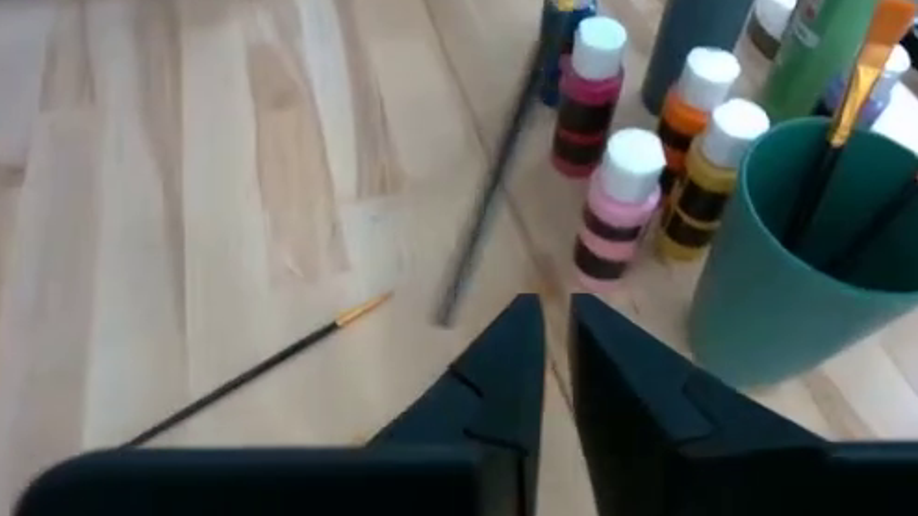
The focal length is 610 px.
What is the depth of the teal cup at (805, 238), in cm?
23.2
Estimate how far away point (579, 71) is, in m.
0.324
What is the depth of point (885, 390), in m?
0.310
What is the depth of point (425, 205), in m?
0.366
